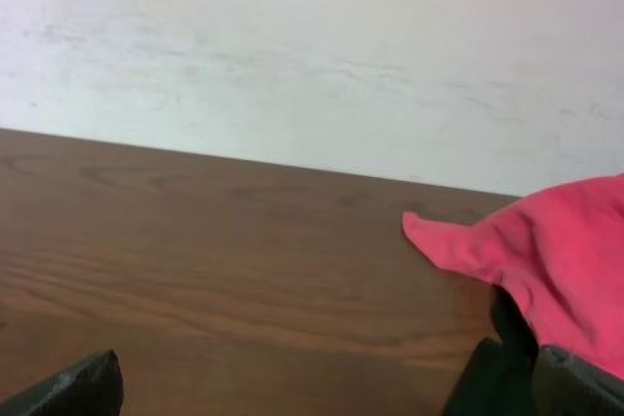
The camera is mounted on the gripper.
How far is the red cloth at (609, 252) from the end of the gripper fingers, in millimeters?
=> The fingertips are 300 mm from the red cloth at (609, 252).
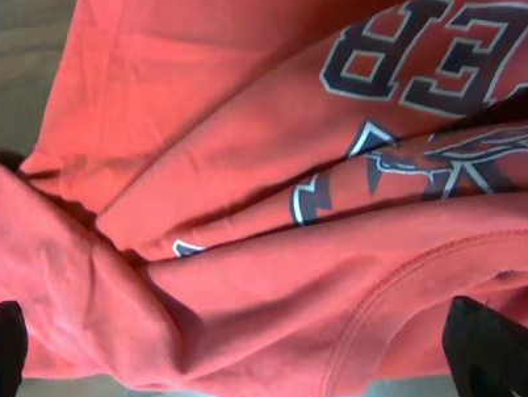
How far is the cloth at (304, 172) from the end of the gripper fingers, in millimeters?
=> The fingertips are 113 mm from the cloth at (304, 172).
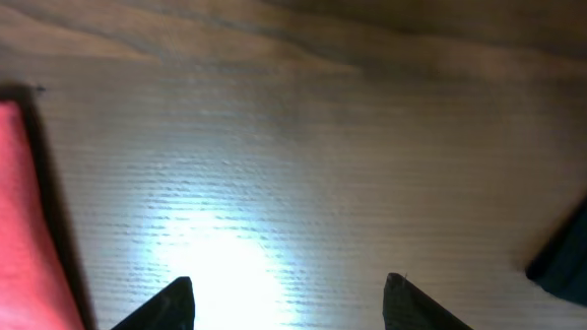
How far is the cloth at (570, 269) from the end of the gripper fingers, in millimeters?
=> The fingertips are 192 mm from the cloth at (570, 269).
